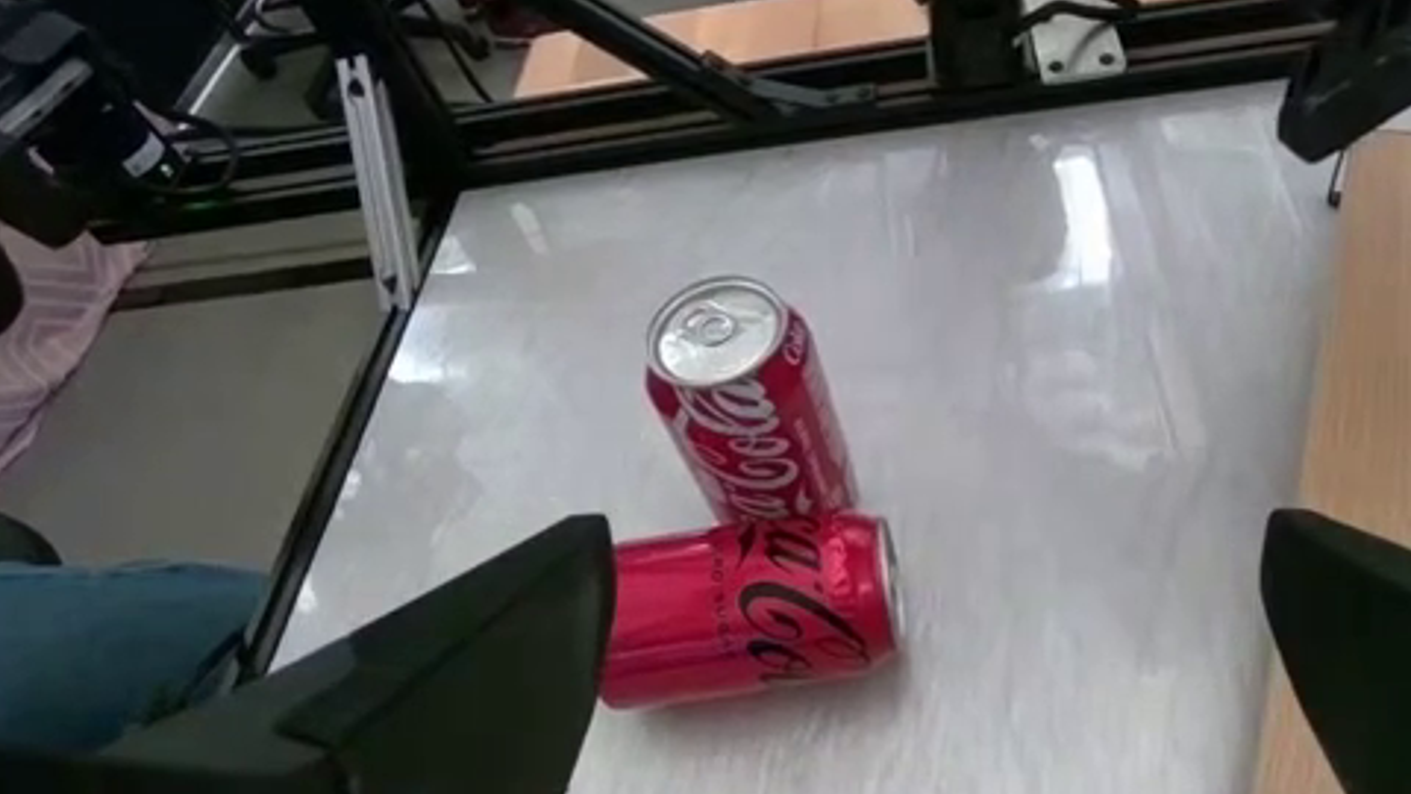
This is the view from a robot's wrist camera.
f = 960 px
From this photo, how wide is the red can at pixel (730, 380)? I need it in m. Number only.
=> 0.060
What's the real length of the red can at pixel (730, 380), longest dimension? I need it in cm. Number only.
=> 9.4
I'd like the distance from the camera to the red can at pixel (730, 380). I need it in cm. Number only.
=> 32.9
